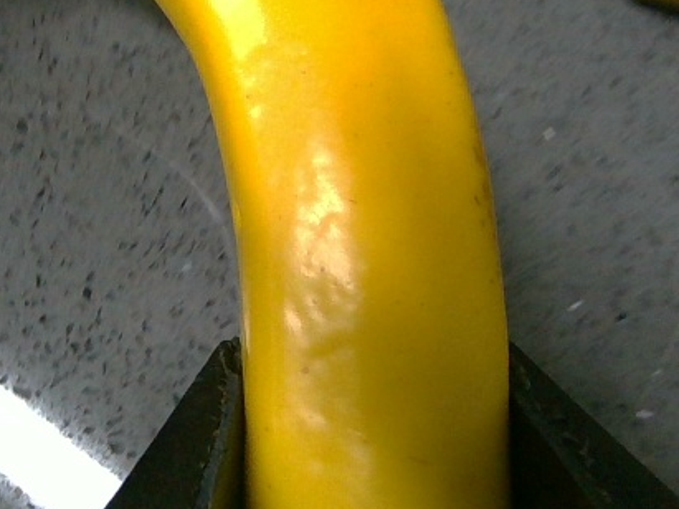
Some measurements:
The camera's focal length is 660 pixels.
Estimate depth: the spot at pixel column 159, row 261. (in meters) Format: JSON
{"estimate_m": 0.151}
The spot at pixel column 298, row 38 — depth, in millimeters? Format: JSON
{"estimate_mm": 75}
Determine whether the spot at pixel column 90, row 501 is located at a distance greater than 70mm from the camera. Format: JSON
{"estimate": true}
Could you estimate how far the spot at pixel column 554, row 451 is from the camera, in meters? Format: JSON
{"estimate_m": 0.076}
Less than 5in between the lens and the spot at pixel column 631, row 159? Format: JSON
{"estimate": false}
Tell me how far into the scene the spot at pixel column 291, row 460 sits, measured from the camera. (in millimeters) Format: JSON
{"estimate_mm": 76}
